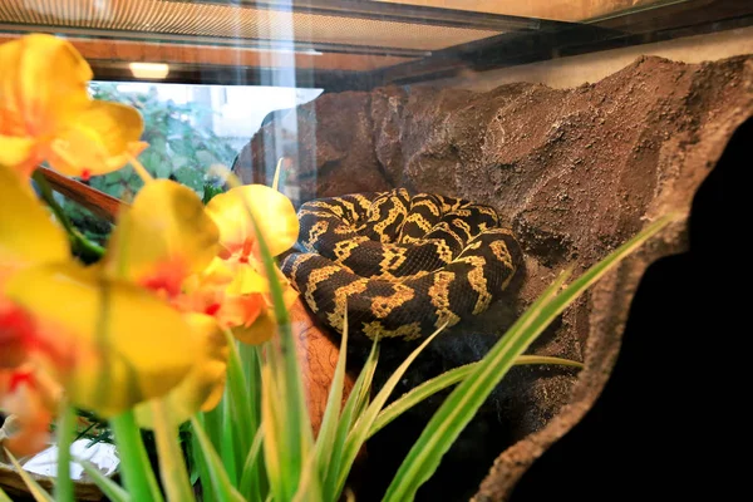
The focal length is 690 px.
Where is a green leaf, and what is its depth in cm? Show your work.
Pixel: (447, 383)
Edge pixels: (374, 421), (580, 363)
Size in the image = √((580 - 374)² + (421 - 363)²) = 214 px
Physical size ≈ 16.8 cm
Depth = focal length · physical size / size in the image = 690 · 16.8 / 214 = 54.2 cm
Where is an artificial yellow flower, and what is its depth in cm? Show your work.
Pixel: (205, 252)
Edge pixels: (117, 227), (293, 290)
Size in the image = √((293 - 117)² + (290 - 227)²) = 187 px
Physical size ≈ 9.1 cm
Depth = focal length · physical size / size in the image = 690 · 9.1 / 187 = 33.6 cm
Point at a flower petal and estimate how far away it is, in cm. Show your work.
Pixel: (162, 237)
Edge pixels: (122, 277), (200, 200)
Size in the image = √((200 - 122)² + (277 - 200)²) = 110 px
Physical size ≈ 5.0 cm
Depth = focal length · physical size / size in the image = 690 · 5.0 / 110 = 31.4 cm
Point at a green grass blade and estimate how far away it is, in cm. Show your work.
Pixel: (286, 380)
Edge pixels: (244, 200), (294, 493)
Size in the image = √((294 - 244)² + (493 - 200)²) = 297 px
Physical size ≈ 16.6 cm
Depth = focal length · physical size / size in the image = 690 · 16.6 / 297 = 38.6 cm
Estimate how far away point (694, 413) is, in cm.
45.6
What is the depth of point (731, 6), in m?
0.75
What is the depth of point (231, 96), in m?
0.79
